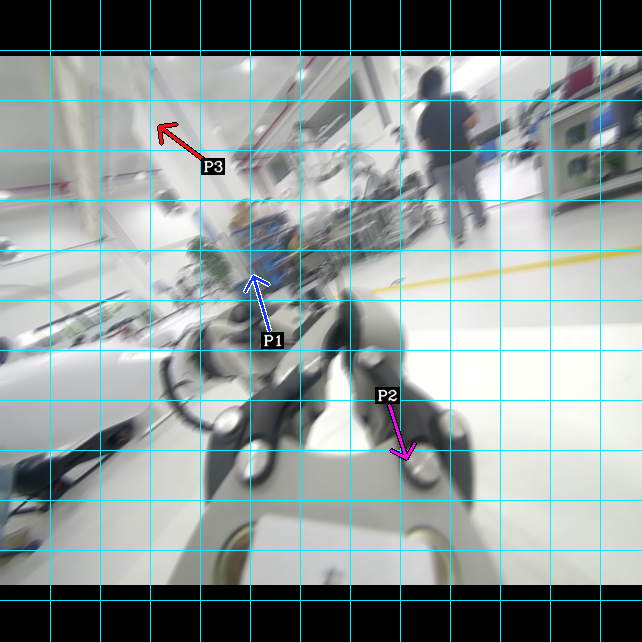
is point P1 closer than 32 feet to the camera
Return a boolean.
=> true
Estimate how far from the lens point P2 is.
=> 0.2 feet
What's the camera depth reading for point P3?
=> 12.7 feet
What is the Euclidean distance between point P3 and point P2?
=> 19.2 feet
